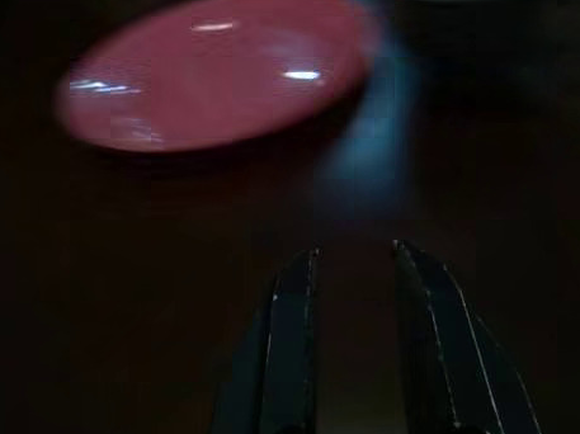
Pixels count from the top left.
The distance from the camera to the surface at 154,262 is 22.7 cm.
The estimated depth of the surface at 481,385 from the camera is 6.8 cm.
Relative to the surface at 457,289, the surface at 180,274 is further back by 13.5 cm.
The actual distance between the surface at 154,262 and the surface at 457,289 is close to 16.7 cm.
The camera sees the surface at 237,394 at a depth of 7.1 cm.
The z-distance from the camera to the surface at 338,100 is 28.0 cm.
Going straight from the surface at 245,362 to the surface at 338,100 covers 22.3 cm.
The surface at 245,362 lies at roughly 7.5 cm from the camera.
